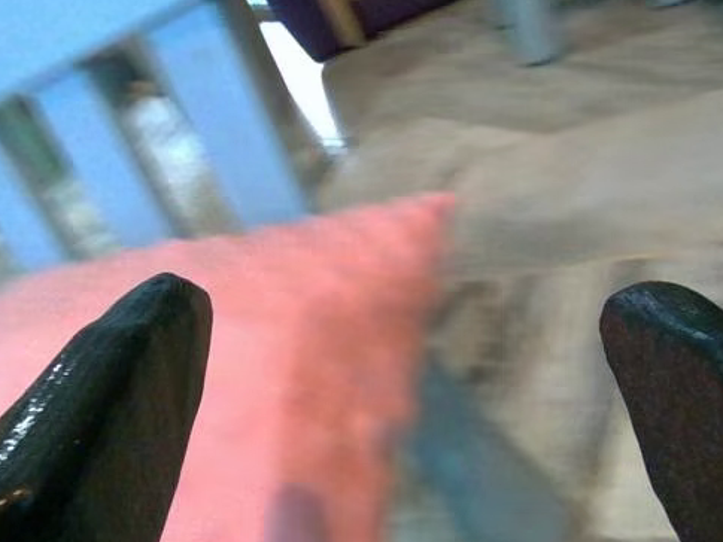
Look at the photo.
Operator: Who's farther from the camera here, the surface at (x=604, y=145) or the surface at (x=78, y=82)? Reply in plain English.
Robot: Between the surface at (x=604, y=145) and the surface at (x=78, y=82), the one lying at greater depth is the surface at (x=604, y=145).
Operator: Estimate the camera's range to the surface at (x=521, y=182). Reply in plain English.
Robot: Measured from the camera, the surface at (x=521, y=182) is 86.0cm away.
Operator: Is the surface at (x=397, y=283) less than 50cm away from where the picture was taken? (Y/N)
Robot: Y
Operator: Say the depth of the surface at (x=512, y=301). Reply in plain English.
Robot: The camera is separated from the surface at (x=512, y=301) by 75.1cm.
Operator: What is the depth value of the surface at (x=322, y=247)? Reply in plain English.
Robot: In this image, the depth of the surface at (x=322, y=247) is roughly 24.6cm.
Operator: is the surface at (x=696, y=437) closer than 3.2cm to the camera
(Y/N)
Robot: N
